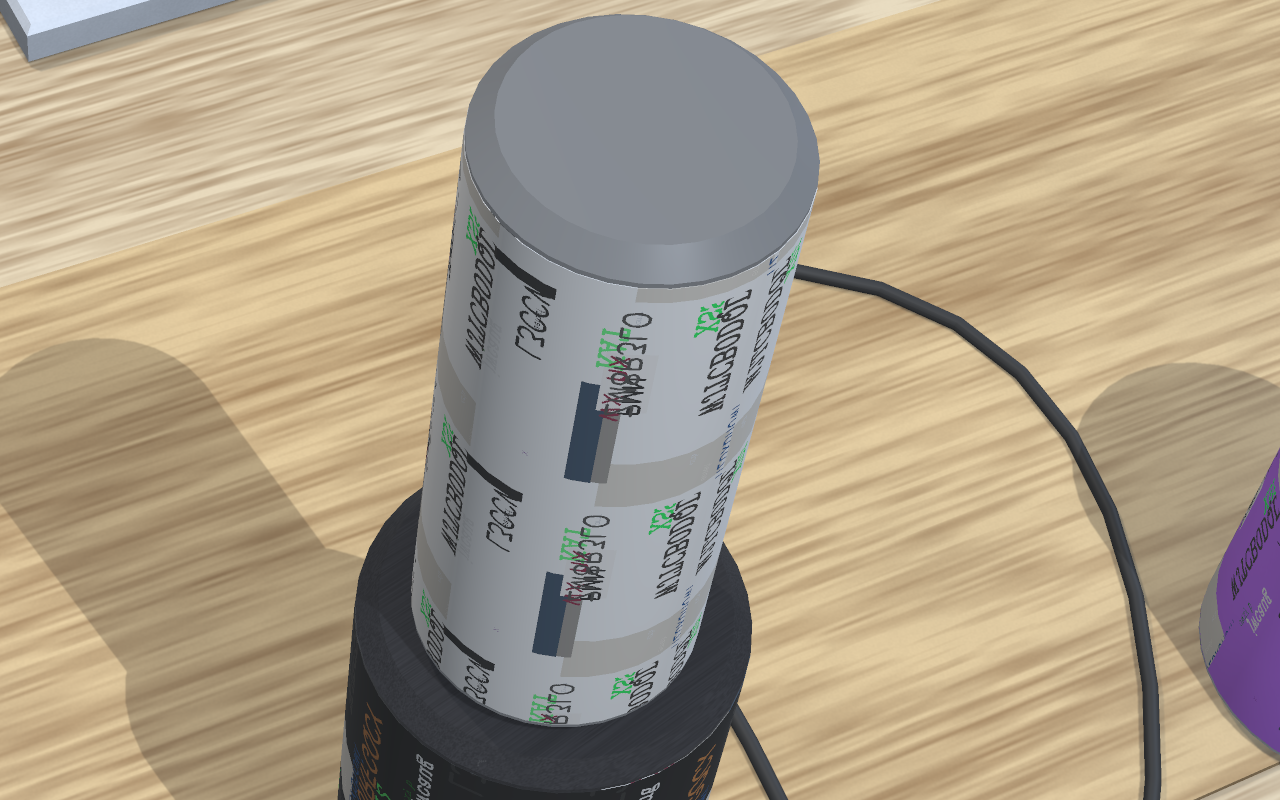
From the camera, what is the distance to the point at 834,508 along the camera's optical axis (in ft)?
2.406

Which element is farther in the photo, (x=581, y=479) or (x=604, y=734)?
(x=604, y=734)

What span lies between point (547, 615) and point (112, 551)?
24.2 cm

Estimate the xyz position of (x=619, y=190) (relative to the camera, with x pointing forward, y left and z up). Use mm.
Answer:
(418, 3, 30)

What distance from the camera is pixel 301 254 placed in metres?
0.760

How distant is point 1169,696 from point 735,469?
0.272 meters

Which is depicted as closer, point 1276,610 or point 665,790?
point 665,790

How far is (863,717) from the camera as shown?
69.8 cm

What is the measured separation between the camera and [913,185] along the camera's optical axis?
802 mm

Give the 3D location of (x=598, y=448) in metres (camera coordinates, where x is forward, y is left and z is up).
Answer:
(0.445, 0.006, -0.007)

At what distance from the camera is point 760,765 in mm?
682

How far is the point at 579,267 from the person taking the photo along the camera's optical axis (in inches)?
16.26

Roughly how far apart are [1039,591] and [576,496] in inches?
11.55

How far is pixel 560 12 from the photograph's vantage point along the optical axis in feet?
2.713

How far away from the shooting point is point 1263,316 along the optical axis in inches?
31.09

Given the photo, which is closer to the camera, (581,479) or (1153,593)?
(581,479)

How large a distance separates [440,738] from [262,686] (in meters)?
0.174

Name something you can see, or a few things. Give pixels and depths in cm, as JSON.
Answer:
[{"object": "can", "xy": [602, 358], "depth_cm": 42.7}]
